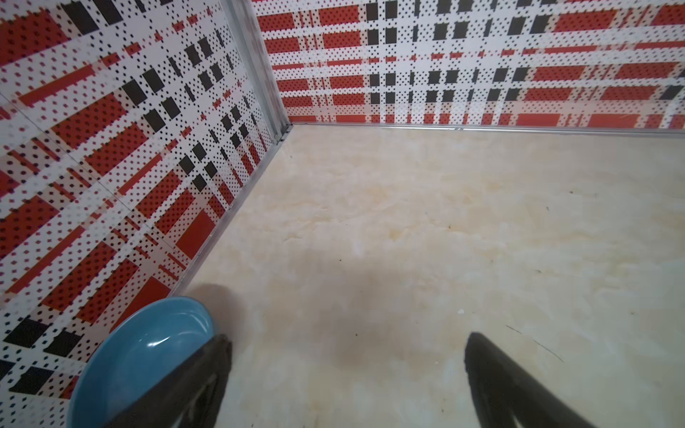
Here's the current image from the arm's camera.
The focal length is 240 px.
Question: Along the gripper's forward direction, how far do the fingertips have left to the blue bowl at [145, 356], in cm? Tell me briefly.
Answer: 9.5 cm ahead.

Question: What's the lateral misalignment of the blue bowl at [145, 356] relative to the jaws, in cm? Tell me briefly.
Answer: Best guess: 19.9 cm left.

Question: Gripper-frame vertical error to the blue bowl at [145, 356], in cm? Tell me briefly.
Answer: Roughly 13.9 cm down.

